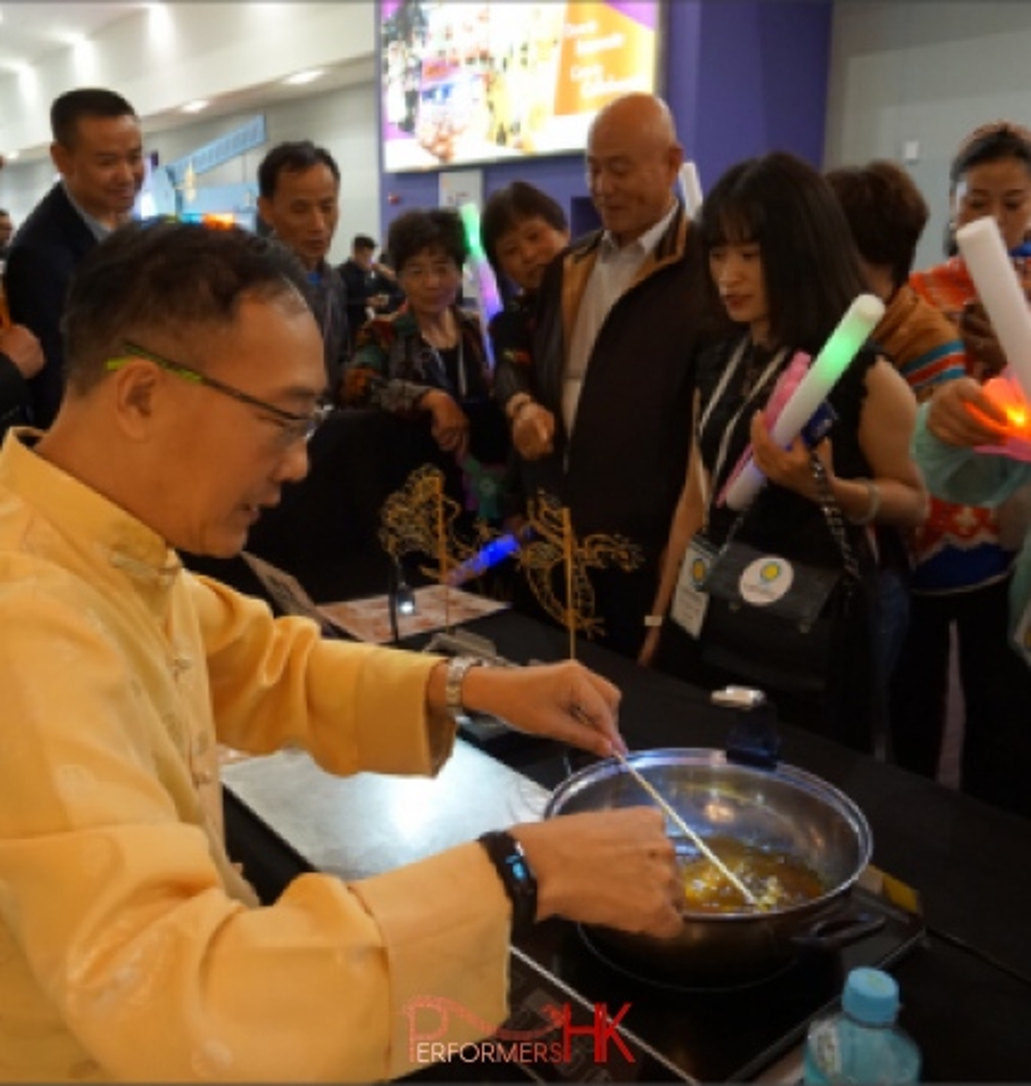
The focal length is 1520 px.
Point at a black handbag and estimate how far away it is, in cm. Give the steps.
Location: (780, 607)
Endpoints: (746, 677), (825, 473)
Apparent size = √((825 - 746)² + (677 - 473)²) = 219 px
Physical size ≈ 25.4 cm
Distance = focal length × physical size / apparent size = 1520 × 25.4 / 219 = 176.3 cm
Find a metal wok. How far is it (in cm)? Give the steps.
Location: (749, 823)
Endpoints: (579, 773), (873, 928)
Apparent size = √((873 - 579)² + (928 - 773)²) = 332 px
Physical size ≈ 30.6 cm
Distance = focal length × physical size / apparent size = 1520 × 30.6 / 332 = 140.1 cm
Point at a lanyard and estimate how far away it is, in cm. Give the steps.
Location: (737, 413)
Endpoints: (706, 519), (746, 339)
Apparent size = √((746 - 706)² + (519 - 339)²) = 184 px
Physical size ≈ 24.0 cm
Distance = focal length × physical size / apparent size = 1520 × 24.0 / 184 = 198.3 cm
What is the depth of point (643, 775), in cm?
146.2
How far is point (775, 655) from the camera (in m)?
1.771
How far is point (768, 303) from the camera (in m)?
1.878
